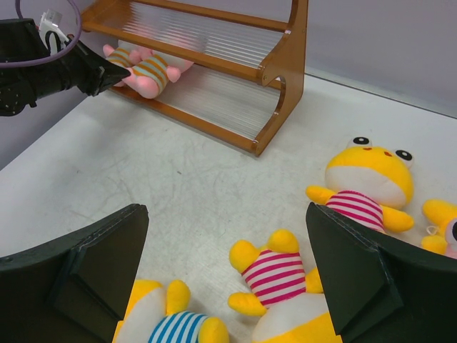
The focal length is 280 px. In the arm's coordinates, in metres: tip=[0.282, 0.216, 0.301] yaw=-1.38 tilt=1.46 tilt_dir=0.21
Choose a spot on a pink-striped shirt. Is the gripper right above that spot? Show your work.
Pink-striped shirt: at (275, 278)
Spot straight below the gripper: (263, 291)
Error right in the picture ≈ 0.016 m
Error up in the picture ≈ 0.014 m
Picture right, in the arm's axes = (cos(yaw), sin(yaw)) = (cos(-1.38), sin(-1.38)) = (0.190, -0.982)
Picture up, in the arm's axes = (-sin(yaw), cos(yaw)) = (0.982, 0.190)
Move = error right × picture right + error up × picture up = 0.016 × (0.190, -0.982) + 0.014 × (0.982, 0.190) = (0.017, -0.013) m
Goal = tip + move = (0.282, 0.216) + (0.017, -0.013) = (0.299, 0.203) m
Distance to move = √(0.017² + (-0.013)²) = 0.021 m
Lined up (within 0.02 m)? 0.021 ≥ 0.02, so no
